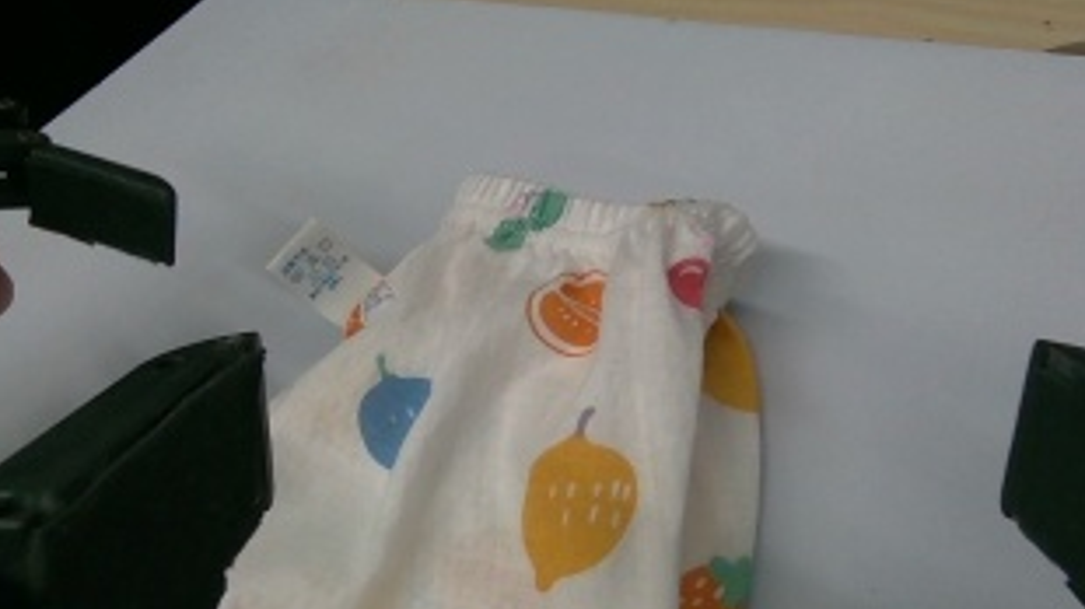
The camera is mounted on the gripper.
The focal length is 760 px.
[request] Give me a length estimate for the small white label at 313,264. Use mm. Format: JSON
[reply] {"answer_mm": 28}
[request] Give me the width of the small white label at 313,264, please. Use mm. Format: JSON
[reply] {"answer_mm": 17}
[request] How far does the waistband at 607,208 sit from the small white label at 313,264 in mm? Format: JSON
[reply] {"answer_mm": 93}
